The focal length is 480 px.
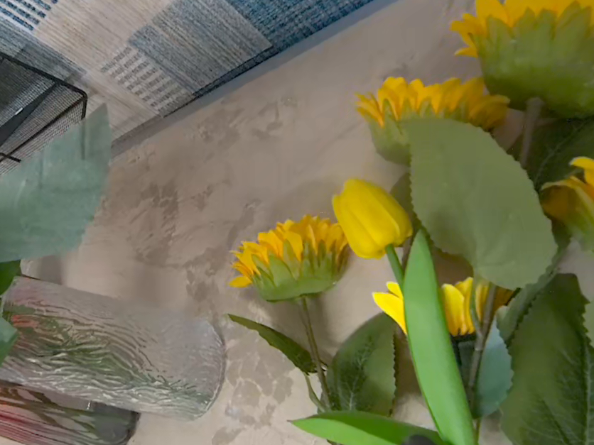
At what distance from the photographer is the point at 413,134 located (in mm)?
280

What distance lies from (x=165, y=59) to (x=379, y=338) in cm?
38.5

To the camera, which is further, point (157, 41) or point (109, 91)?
point (109, 91)

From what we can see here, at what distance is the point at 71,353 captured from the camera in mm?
316

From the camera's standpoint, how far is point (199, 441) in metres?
0.411

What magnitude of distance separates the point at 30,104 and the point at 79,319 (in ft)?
1.267

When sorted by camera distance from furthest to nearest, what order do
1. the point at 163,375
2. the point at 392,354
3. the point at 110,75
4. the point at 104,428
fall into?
1. the point at 110,75
2. the point at 104,428
3. the point at 163,375
4. the point at 392,354

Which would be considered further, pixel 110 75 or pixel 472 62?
pixel 110 75

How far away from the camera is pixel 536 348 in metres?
0.269

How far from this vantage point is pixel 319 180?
0.422 m

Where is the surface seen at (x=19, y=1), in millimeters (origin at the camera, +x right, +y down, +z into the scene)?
(-300, -227, 458)

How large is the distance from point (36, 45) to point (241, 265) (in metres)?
0.382

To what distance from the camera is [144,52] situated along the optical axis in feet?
1.756

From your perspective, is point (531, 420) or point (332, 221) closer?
point (531, 420)

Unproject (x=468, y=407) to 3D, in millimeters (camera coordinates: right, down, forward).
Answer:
(79, 84, 270)

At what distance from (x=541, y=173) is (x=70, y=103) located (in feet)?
1.750

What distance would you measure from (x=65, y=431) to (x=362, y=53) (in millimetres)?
413

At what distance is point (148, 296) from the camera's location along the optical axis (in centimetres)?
51.5

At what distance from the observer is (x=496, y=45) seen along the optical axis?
294mm

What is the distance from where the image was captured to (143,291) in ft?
1.722

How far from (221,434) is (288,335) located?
9.8cm

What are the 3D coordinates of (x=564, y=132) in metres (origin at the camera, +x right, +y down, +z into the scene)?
(0.137, -0.046, 0.303)

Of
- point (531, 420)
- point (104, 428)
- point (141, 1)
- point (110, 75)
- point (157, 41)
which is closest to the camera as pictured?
point (531, 420)
